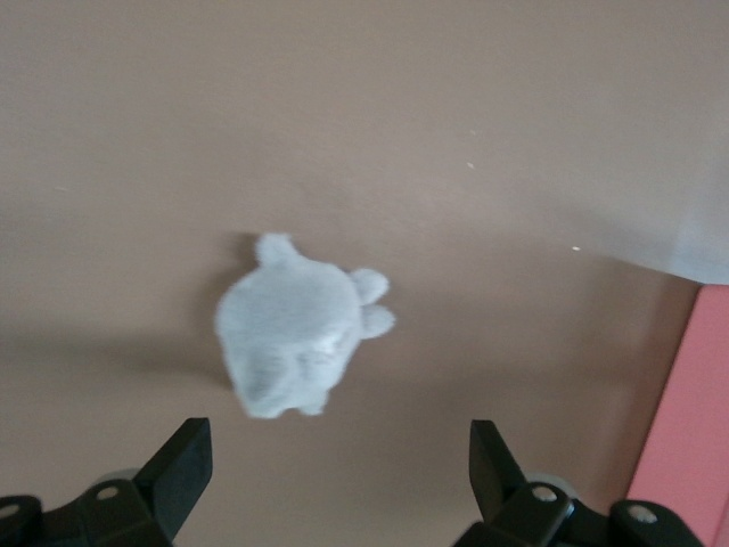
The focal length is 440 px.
Need to know: does aligning with the plush toy at (292, 321) require a leftward move of the jaws?
Yep.
Forward gap along the tool axis between gripper tips and the plush toy at (292, 321) in cm? Leave out the unit.
7.0
